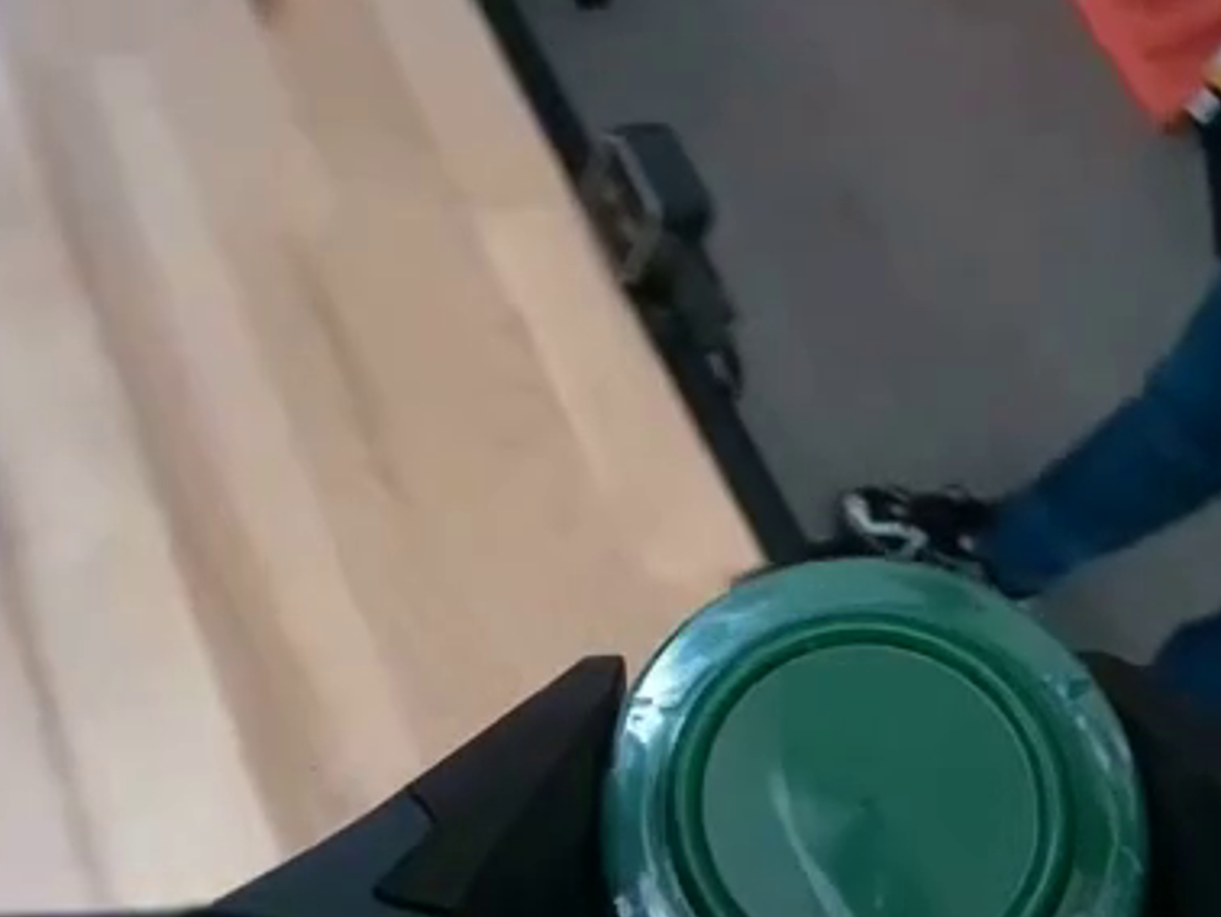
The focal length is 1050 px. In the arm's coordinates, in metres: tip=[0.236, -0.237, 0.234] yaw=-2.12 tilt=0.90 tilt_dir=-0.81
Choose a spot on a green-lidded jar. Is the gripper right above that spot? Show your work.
Green-lidded jar: pixel (873, 812)
Where the gripper would land: (835, 716)
Gap right in the picture ≈ -0.008 m, ignoring height (the point only appears right of the landing spot because of the viewpoint)
Gap up in the picture ≈ -0.016 m
Picture right, in the arm's axes = (cos(yaw), sin(yaw)) = (cos(-2.12), sin(-2.12)) = (-0.522, -0.853)
Picture up, in the arm's axes = (-sin(yaw), cos(yaw)) = (0.853, -0.522)
Move = gap right * picture right + gap up * picture up = -0.008 * (-0.522, -0.853) + (-0.016) * (0.853, -0.522) = (-0.009, 0.015) m
Goal = tip + move = (0.236, -0.237) + (-0.009, 0.015) = (0.227, -0.222) m
Length of the move = sqrt((-0.009)^2 + 0.015^2) = 0.017 m
Lined up (within 0.02 m)? 0.017 < 0.02, so yes
